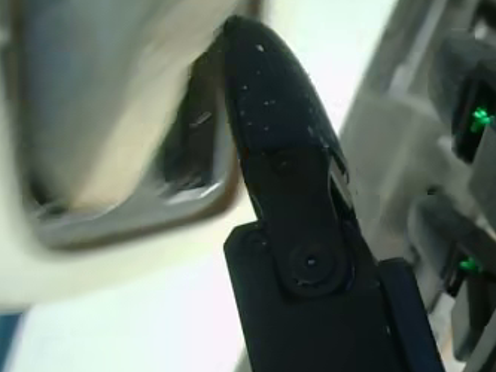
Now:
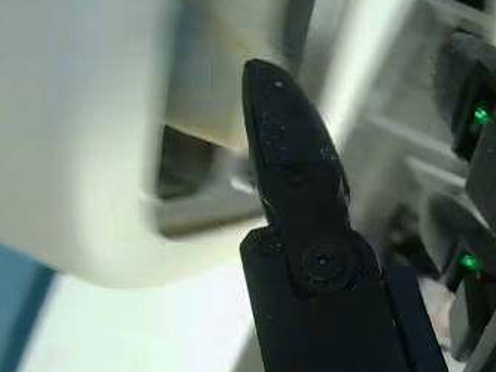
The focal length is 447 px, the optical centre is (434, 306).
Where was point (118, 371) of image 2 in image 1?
[112, 364]
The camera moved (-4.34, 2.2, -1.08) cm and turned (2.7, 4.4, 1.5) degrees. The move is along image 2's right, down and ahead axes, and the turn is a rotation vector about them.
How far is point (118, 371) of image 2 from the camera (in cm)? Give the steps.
Same point in image 1: (112, 364)
Lens distortion: small
Corrected for the turn = (112, 364) rotated by (-2.7, -4.4, -1.5) degrees = (56, 399)
Shift in x = 56 - 118 = -62 px
Pixels from centre = 56 - 434 = -378 px
Depth = (focal length × move right - pixels from centre × move ahead) / shift = (447 × (-4.34) - (-378) × (-1.08)) / (-62) = (-1939.98 - 408.24) / (-62) = -2348.22 / (-62) = 37.9 cm
